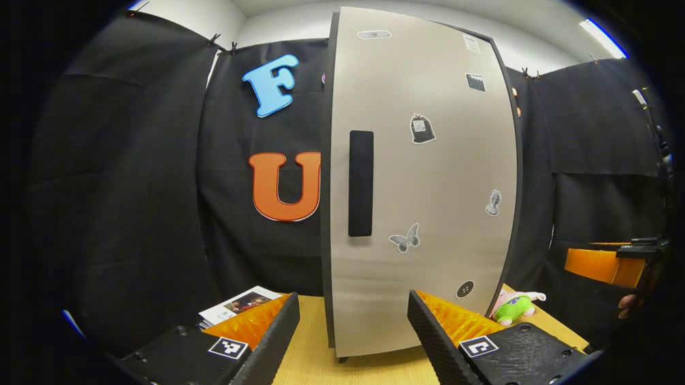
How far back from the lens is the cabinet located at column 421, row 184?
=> It's about 12.6 inches away.
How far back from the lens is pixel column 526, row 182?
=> It's about 30.9 inches away.
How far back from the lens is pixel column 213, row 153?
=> It's about 30.3 inches away.
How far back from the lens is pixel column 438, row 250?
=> It's about 13.0 inches away.
